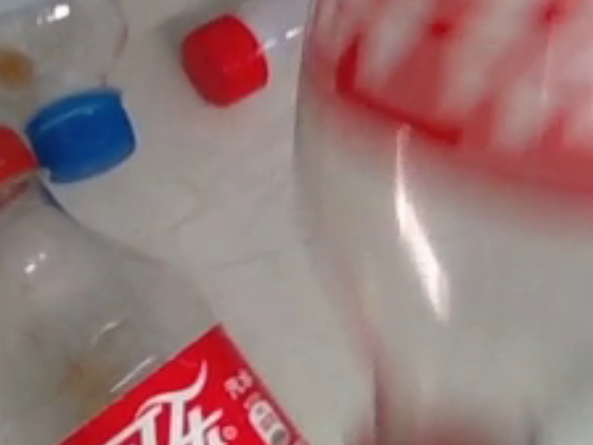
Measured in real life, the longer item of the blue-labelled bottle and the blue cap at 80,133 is the blue-labelled bottle.
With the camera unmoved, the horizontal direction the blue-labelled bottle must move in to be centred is right.
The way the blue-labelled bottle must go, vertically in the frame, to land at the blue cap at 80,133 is down.
